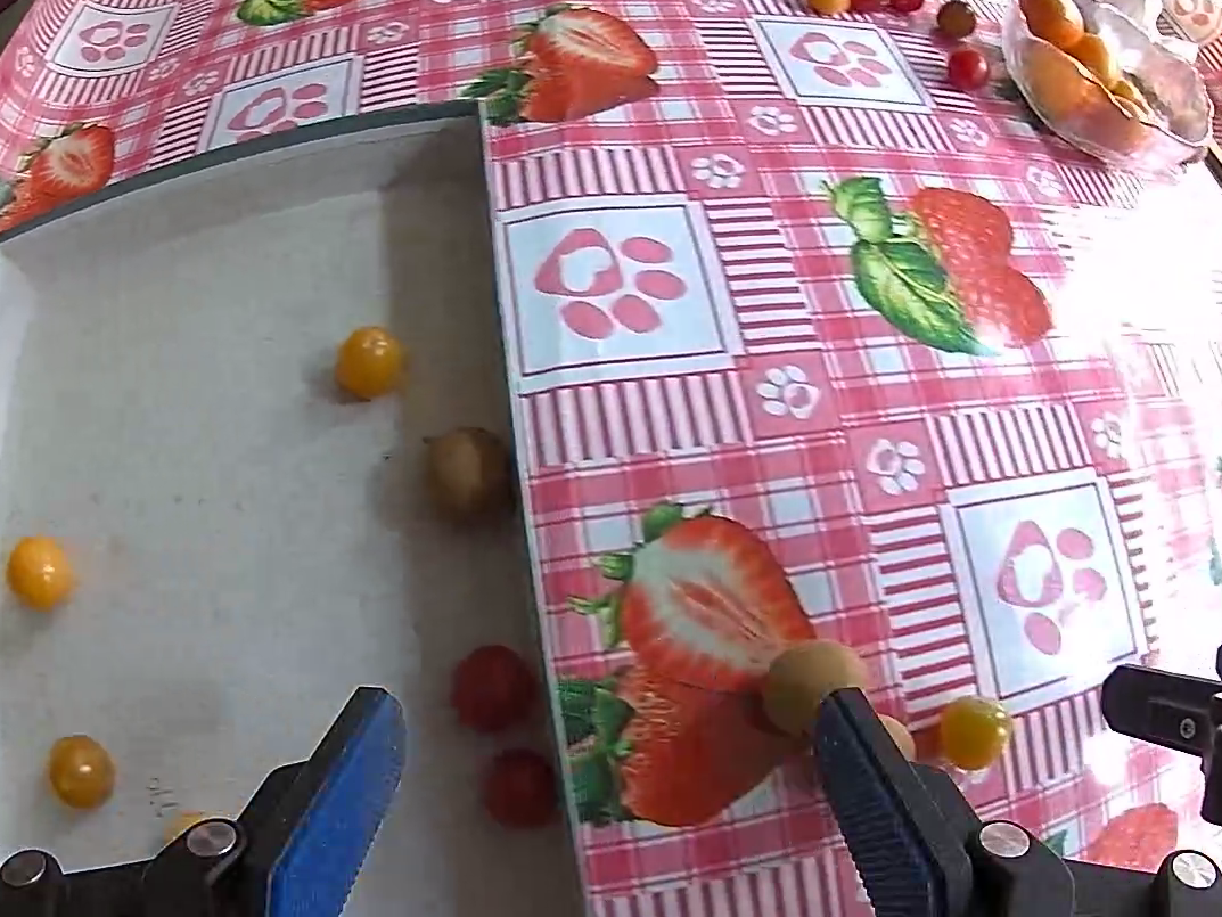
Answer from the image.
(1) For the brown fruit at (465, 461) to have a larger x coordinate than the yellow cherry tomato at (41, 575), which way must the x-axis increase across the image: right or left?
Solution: right
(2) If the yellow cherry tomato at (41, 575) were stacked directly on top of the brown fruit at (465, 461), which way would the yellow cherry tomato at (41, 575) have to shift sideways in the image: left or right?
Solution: right
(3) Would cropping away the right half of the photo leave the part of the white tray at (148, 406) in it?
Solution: yes
